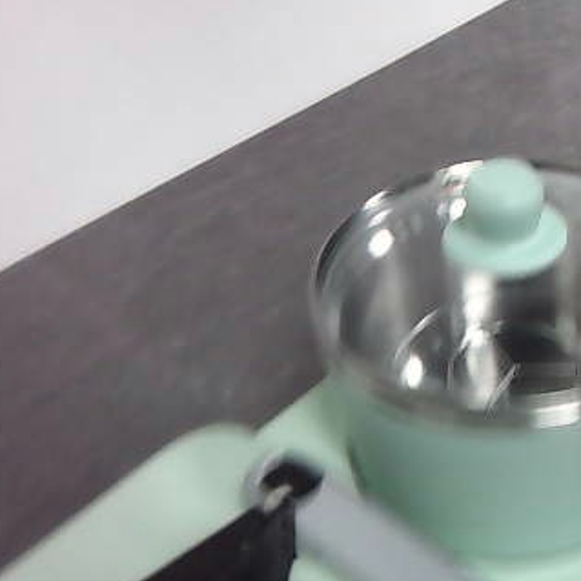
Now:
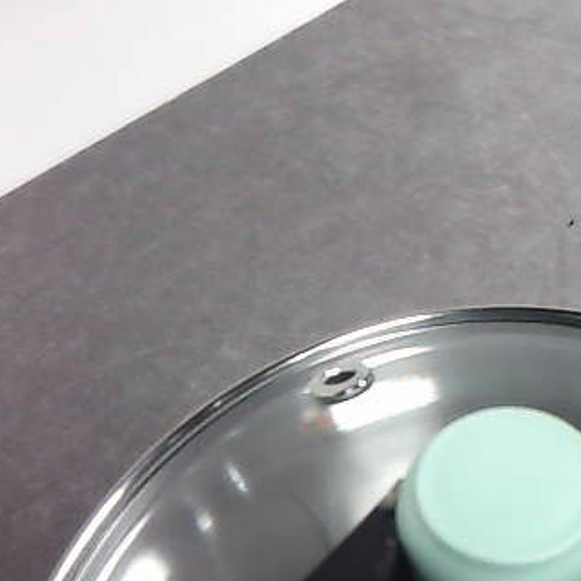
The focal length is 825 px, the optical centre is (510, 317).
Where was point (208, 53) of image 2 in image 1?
[374, 54]
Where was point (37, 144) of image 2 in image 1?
[263, 110]
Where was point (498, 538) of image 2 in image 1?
[493, 189]
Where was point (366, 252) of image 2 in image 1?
hidden
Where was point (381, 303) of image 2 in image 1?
hidden
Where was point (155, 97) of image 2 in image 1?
[337, 83]
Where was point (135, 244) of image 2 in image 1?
[324, 174]
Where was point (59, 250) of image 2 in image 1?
[277, 176]
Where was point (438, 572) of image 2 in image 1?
[473, 201]
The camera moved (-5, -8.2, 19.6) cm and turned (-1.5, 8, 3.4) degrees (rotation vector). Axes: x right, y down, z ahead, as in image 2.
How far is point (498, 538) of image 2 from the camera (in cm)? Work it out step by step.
Same point in image 1: (493, 189)
Lens distortion: small
With the camera's turn undone = (493, 189) rotated by (1.5, -8, -3.4) degrees = (368, 170)
Shift in y = 170 - 538 = -368 px
Pixels from centre = 170 - 317 = -147 px
Depth = (focal length * move down - pixels from centre * move ahead) / shift = (825 * (-8.2) - (-147) * 19.6) / (-368) = (-6765 - (-2881.2)) / (-368) = -3883.8 / (-368) = 10.6 cm
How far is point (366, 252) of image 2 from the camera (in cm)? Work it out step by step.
Same point in image 1: hidden, so can't triangulate
Depth: about 43.6 cm
